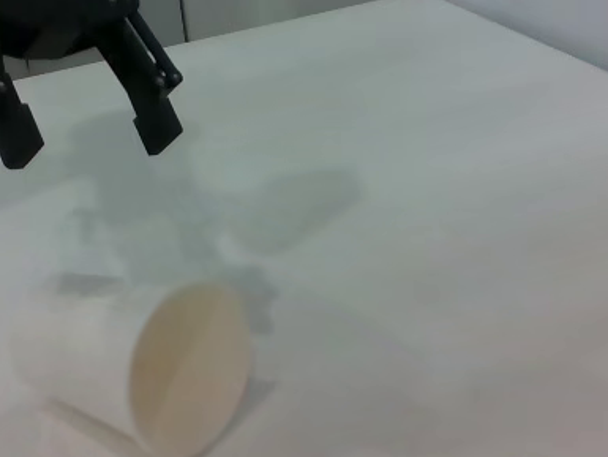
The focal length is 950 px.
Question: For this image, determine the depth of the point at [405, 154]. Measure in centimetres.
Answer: 62.3cm

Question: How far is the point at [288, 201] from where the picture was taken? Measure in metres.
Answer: 0.576m

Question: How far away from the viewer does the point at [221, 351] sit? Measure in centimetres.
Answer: 39.1cm

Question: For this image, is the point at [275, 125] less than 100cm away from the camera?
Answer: yes

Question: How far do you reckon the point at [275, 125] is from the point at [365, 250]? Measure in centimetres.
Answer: 17.4cm

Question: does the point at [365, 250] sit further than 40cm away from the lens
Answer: yes

